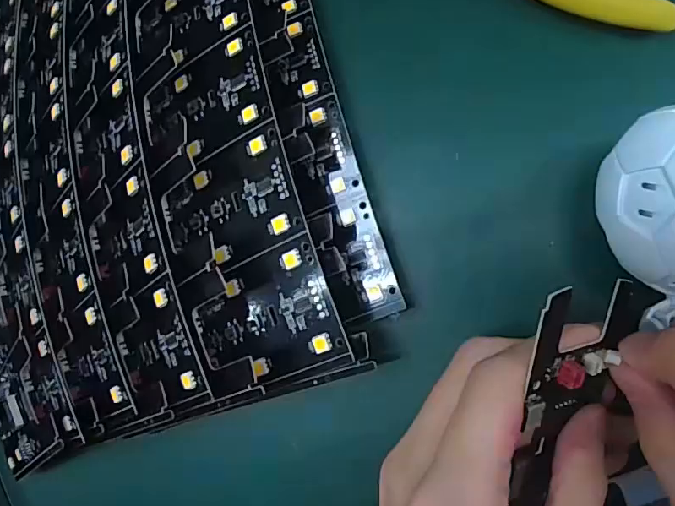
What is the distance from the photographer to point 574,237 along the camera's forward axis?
17.3 centimetres

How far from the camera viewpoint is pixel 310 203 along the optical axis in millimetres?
183

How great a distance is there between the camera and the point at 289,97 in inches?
7.38

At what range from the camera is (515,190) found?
6.98 inches

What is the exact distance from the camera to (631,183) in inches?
5.10

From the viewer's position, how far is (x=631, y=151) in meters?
0.132

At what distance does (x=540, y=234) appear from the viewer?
176 millimetres

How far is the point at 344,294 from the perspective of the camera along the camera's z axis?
17.8 centimetres
